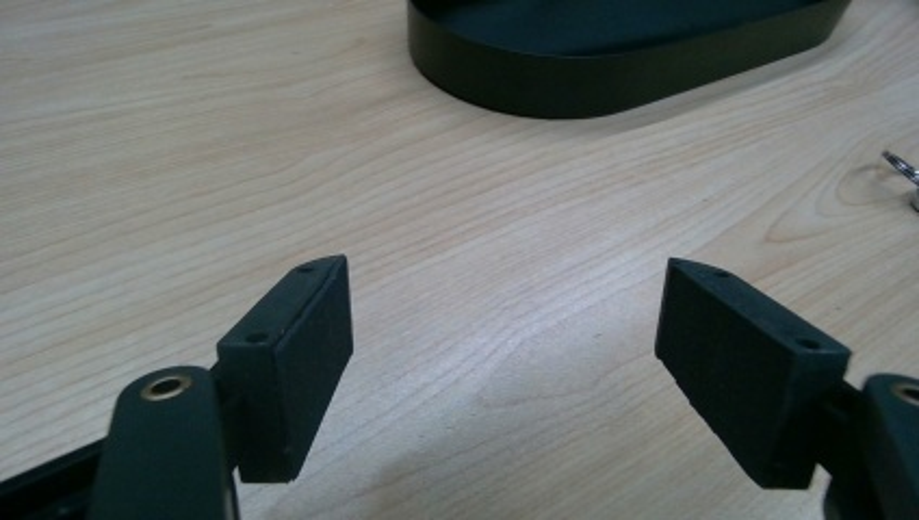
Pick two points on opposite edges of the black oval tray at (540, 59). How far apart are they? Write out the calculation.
Actual span ≈ 20.4 cm
Edge pixels: (415, 59), (777, 59)
Span in the image = 777 − 415 = 362 px
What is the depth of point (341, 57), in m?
0.258
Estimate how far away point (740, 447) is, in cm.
7.5
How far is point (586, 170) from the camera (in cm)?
20.0
